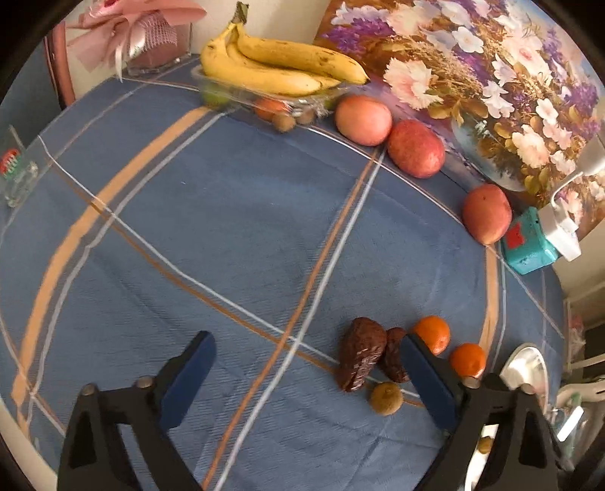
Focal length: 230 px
**In this picture, how far from the camera is the spot at column 408, row 262 (millimeters)? Format: JSON**
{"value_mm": 207}

**Which lies at a shorter distance from the camera: the spot at column 199, row 317 or the spot at column 494, row 245? Format: JSON**
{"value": "spot at column 199, row 317"}

**depth of the spot at column 114, row 225
Use millimeters. Format: JSON**
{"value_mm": 155}

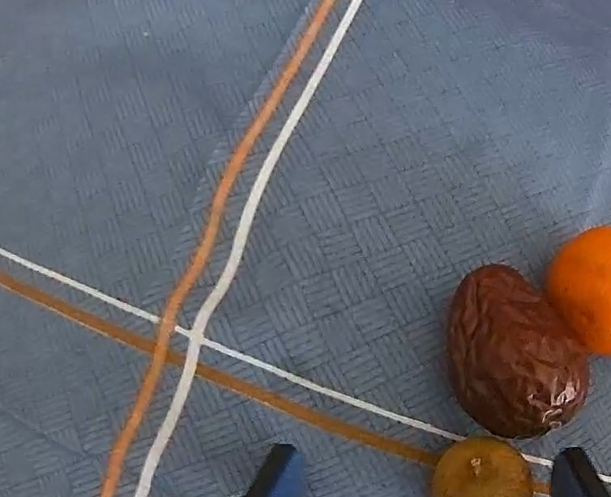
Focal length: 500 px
**In this picture, how far from the camera is the spot at column 269, row 355 (millimeters)? Format: JSON**
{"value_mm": 129}

**Which lies at a shorter distance from the camera: the spot at column 19, row 164 or the spot at column 339, row 338? Format: JSON**
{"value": "spot at column 339, row 338"}

**depth of the spot at column 235, row 300
Use millimeters. Format: JSON**
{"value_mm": 135}

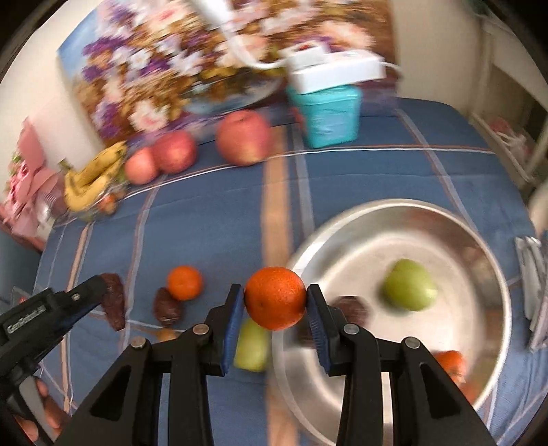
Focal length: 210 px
**In this picture, how far from the camera is the spot at column 191, row 130 (millimeters)? Format: JSON**
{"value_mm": 321}

**Which lies at a shorter distance from the camera: the spot at column 104, row 270 or the spot at column 229, row 397? Format: JSON**
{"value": "spot at column 229, row 397"}

**depth of the spot at column 307, row 70
Use millimeters. Format: JSON**
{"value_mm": 177}

